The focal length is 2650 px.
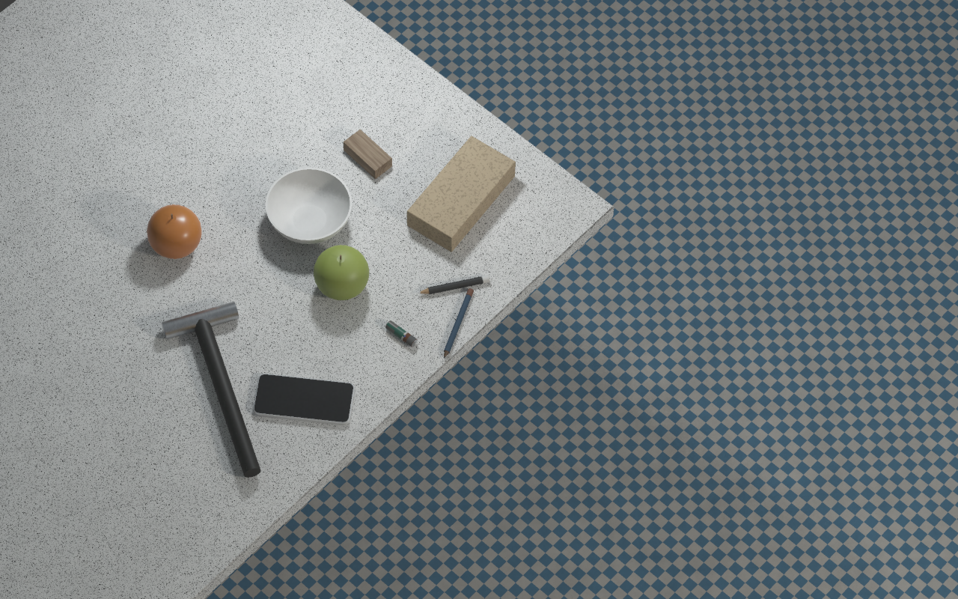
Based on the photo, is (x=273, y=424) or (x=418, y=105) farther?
(x=418, y=105)

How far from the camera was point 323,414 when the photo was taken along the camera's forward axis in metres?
3.803

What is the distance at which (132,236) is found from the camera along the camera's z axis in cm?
396.1

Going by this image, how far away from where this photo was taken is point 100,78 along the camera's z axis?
4.107 meters

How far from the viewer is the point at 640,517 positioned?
4473mm

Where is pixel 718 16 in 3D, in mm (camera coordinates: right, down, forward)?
(454, -536, 5016)

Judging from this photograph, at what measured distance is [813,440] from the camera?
4555 millimetres

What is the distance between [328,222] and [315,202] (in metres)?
0.040

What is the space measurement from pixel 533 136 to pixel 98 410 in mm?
1322

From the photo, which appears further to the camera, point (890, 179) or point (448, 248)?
point (890, 179)

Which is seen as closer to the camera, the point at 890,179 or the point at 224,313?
the point at 224,313

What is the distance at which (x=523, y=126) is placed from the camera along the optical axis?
4.878m

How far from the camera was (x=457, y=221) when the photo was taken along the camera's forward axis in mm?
3937

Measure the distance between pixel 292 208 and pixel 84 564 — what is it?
2.119 feet

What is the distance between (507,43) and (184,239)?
4.106 feet

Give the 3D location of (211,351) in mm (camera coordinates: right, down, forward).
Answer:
(-387, 75, 3833)

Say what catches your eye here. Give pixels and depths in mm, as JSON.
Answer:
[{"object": "bowl", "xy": [308, 205], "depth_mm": 3990}, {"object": "block", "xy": [367, 153], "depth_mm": 4017}]

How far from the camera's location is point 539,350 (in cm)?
463.6
